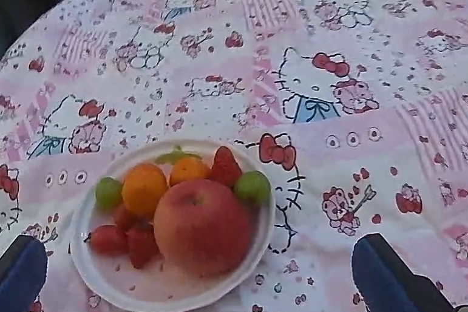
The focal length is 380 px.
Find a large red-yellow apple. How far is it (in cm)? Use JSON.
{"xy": [201, 225], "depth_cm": 28.5}
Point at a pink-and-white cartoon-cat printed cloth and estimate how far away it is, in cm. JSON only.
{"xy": [420, 91], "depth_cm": 37.3}
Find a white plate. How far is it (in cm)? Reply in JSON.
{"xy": [161, 288], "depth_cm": 31.3}
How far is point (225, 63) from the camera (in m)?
0.519
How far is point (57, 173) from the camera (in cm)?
42.1
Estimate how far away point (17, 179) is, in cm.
41.8
